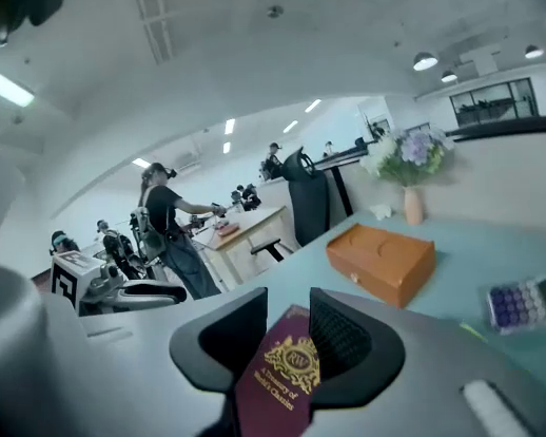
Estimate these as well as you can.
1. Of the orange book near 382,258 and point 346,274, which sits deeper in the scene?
point 346,274
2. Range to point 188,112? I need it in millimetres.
about 1831 mm
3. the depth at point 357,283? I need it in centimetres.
about 34.2 cm
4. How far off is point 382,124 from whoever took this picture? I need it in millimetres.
about 3504 mm
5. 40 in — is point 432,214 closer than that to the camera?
yep
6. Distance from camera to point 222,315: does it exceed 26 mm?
yep
